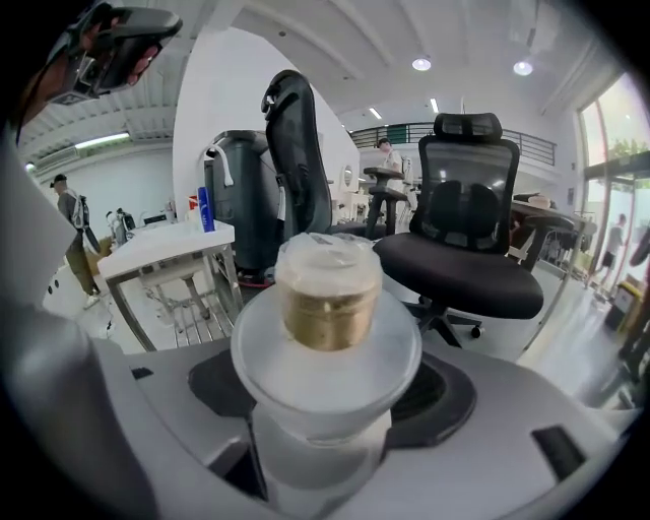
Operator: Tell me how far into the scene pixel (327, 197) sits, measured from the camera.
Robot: Close to 58 centimeters.
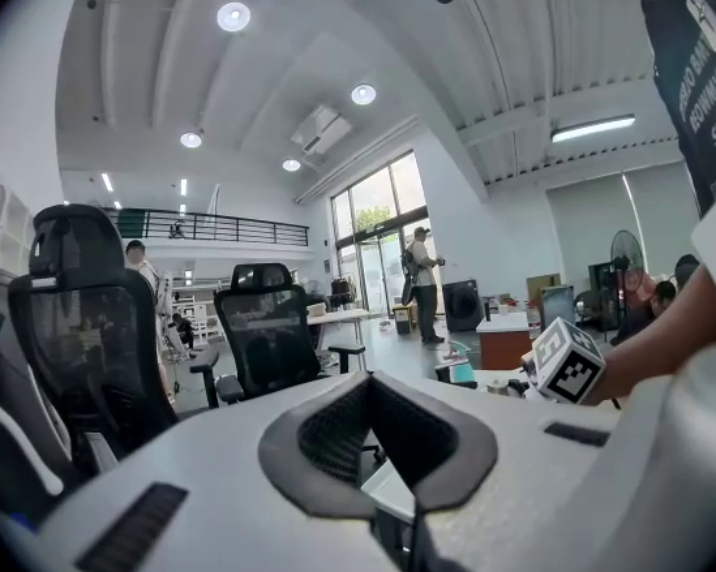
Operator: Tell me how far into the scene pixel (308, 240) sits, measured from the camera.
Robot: Close to 690 centimeters.
